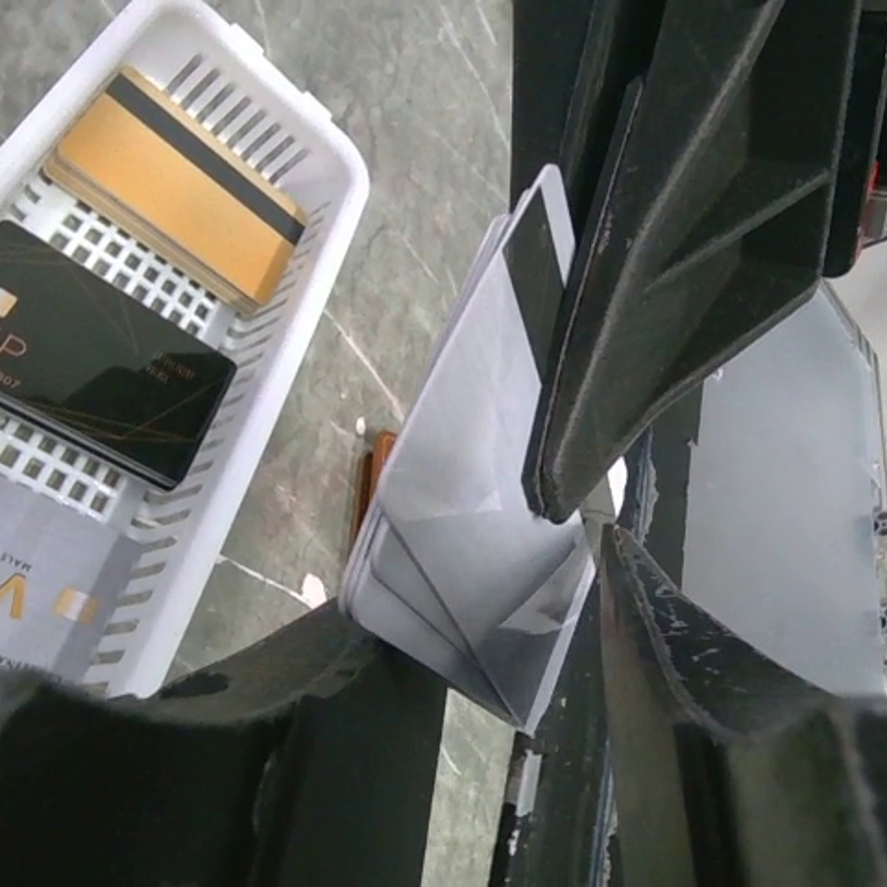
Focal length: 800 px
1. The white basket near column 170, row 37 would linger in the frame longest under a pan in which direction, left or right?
Left
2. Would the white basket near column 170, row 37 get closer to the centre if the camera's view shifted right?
No
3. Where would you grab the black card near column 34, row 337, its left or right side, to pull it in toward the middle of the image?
Right
